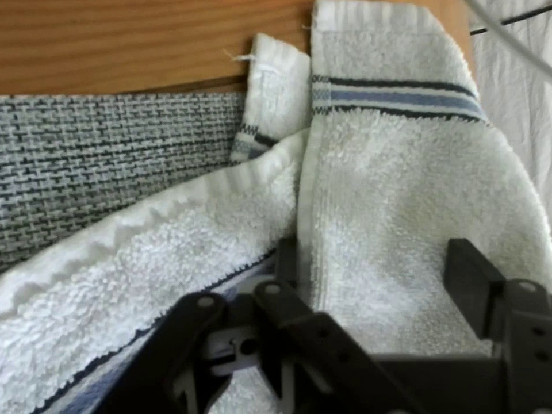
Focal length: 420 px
> Report the depth value at the spot at pixel (130, 78). (in m) Round it. Number only.
0.14
> Report the depth value at the spot at pixel (317, 372). (in m) Round it. Number only.
0.08
> Report the depth value at the spot at pixel (25, 147). (in m) Round it. Number only.
0.12
> Report the depth value at the spot at pixel (20, 246). (in m) Round it. Number only.
0.13
